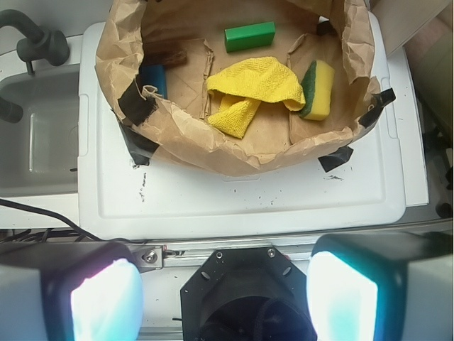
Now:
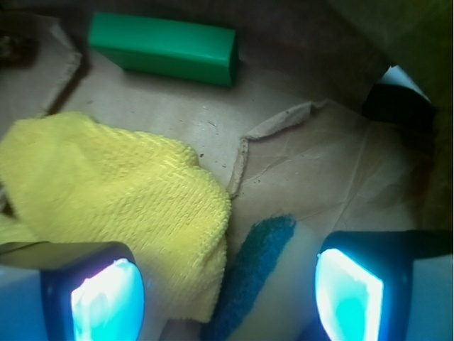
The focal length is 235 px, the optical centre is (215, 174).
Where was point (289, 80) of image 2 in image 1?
[289, 34]
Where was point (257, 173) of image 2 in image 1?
[294, 65]
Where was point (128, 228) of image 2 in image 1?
[273, 84]
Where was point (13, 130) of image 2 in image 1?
[211, 79]
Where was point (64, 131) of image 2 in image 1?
[237, 68]
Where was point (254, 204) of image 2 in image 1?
[298, 76]
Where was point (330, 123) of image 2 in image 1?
[309, 41]
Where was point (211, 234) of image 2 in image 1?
[295, 78]
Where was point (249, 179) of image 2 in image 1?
[293, 68]
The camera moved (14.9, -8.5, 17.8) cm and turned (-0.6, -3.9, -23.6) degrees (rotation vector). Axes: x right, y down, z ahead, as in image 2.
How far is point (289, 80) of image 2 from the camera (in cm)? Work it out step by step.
Match in image 1: (289, 34)
Lens distortion: too large to triangulate
Depth ≈ 11.1 cm
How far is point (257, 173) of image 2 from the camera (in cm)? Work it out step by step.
Match in image 1: (294, 65)
Lens distortion: small
Without the rotation = (294, 65) rotated by (0.6, 3.9, 23.6) degrees = (352, 104)
Shift in x = 352 − 257 = 95 px
Pixels from centre = 352 − 215 = 137 px
Depth = (focal length × move right − pixels from centre × move ahead) / shift = (235 × 14.9 − 137 × 17.8) / 95 = (3501.5 − 2438.6) / 95 = 1062.9 / 95 = 11.2 cm
